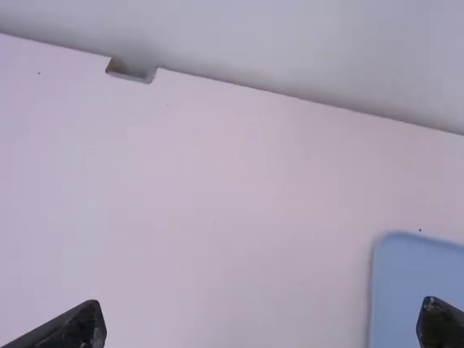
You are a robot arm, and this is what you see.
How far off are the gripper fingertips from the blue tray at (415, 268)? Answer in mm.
Roughly 331 mm
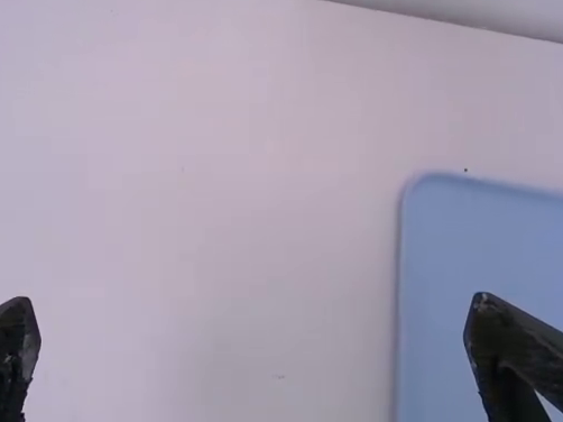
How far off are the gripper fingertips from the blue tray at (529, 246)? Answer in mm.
Roughly 358 mm
